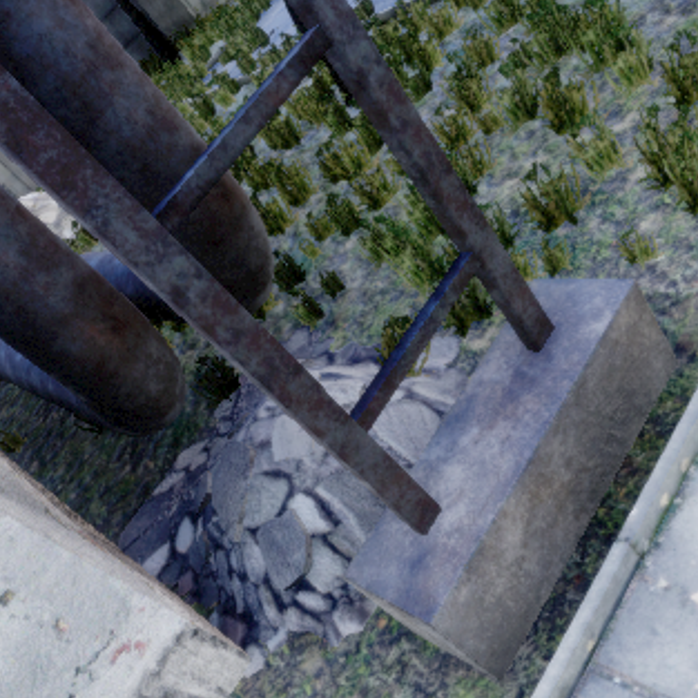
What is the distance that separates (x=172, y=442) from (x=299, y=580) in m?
2.82

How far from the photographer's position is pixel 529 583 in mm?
2912

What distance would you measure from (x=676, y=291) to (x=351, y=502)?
210 cm

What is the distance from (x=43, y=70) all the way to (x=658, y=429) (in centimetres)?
332

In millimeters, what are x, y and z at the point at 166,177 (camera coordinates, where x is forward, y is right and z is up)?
(3907, -943, 864)

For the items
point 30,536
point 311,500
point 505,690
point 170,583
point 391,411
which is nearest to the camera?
point 505,690

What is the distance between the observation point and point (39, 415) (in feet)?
29.7

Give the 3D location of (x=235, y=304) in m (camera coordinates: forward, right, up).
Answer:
(2.32, -0.36, 0.13)

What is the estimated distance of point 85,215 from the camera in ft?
6.68

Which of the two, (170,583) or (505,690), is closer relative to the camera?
(505,690)

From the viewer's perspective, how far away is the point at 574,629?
269cm

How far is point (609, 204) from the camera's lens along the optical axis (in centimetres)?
470

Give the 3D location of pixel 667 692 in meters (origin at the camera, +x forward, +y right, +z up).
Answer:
(2.45, 1.18, -1.27)

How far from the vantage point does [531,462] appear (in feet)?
9.35

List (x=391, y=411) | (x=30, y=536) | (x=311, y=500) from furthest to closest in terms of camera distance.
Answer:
(x=391, y=411), (x=311, y=500), (x=30, y=536)

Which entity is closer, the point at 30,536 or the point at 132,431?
the point at 30,536

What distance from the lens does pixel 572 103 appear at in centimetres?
543

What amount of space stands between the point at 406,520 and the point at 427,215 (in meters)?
3.35

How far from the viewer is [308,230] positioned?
707 cm

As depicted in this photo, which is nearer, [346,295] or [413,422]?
[413,422]

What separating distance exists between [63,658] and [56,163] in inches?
94.1

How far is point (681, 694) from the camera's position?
2.42m

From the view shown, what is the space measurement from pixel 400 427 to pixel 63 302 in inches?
75.4
